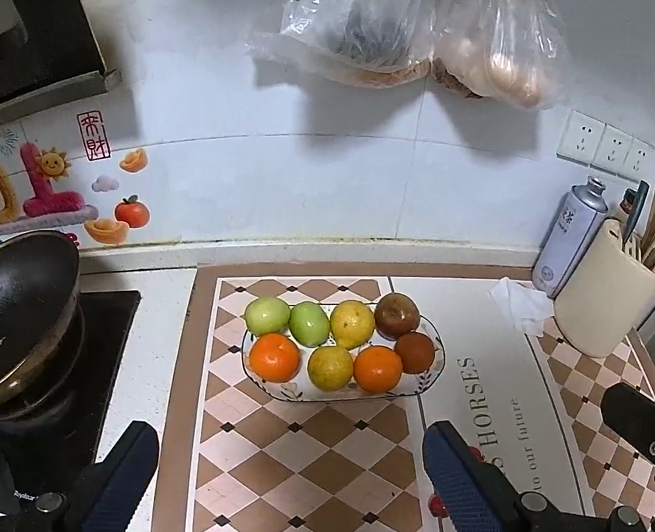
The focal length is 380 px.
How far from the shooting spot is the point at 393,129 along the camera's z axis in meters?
0.51

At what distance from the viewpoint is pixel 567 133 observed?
508mm

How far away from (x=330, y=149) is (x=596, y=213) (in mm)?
454

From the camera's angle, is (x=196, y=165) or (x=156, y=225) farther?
(x=156, y=225)

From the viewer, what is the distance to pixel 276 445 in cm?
40.2

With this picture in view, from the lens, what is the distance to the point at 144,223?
57.0 centimetres

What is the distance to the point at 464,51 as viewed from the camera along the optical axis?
373 mm

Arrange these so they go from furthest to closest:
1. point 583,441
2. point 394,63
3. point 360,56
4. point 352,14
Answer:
point 583,441 > point 394,63 > point 360,56 > point 352,14

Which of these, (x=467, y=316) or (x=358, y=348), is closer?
(x=358, y=348)

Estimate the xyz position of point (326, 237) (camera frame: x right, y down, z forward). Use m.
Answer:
(-0.001, -0.049, 0.633)

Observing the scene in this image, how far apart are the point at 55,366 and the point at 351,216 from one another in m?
0.49

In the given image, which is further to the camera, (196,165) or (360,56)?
(196,165)

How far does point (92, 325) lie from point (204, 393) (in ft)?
0.78

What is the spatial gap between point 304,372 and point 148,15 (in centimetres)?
51.3

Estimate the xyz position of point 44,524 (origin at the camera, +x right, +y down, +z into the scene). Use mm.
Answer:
(-61, 54, 48)

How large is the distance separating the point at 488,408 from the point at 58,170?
740 millimetres

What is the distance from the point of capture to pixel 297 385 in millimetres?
460

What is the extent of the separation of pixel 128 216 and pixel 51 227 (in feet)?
0.54

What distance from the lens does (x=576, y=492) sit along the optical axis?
360 millimetres

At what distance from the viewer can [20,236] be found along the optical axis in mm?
444

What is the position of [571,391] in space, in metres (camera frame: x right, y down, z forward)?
(0.400, 0.182, 0.484)

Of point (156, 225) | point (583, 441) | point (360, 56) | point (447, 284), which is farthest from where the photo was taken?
point (447, 284)

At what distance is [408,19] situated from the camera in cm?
32.5
